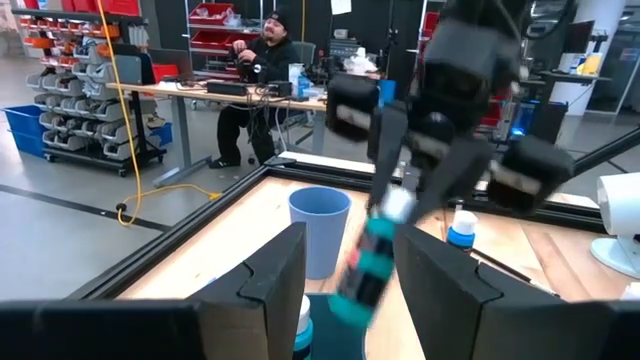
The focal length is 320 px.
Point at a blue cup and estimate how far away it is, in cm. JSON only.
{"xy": [318, 204], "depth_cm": 44.6}
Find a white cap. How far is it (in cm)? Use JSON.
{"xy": [465, 220], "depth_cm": 40.4}
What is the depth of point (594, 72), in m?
3.333
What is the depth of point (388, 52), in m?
4.320
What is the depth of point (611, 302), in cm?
3.5
